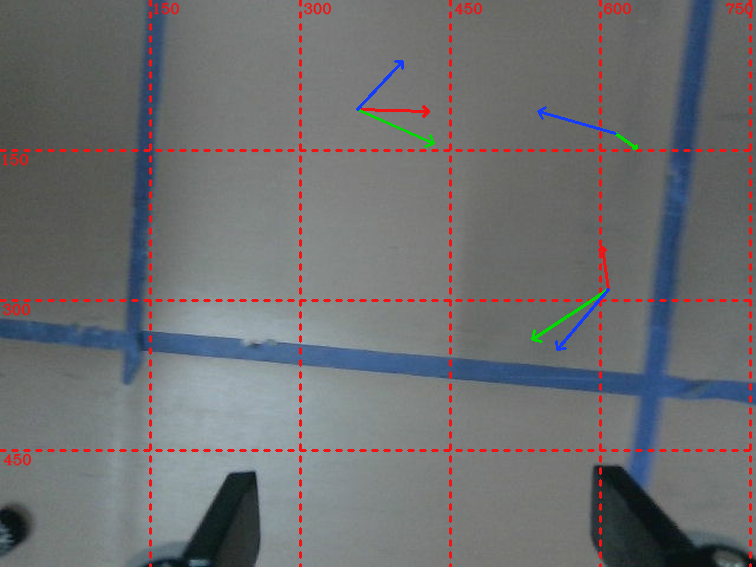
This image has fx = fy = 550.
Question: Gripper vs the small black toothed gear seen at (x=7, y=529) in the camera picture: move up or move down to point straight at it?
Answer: down

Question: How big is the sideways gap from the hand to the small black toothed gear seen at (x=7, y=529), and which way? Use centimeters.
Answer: left: 20.5 cm

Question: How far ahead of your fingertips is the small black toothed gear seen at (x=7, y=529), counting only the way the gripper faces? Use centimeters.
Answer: 11.2 cm

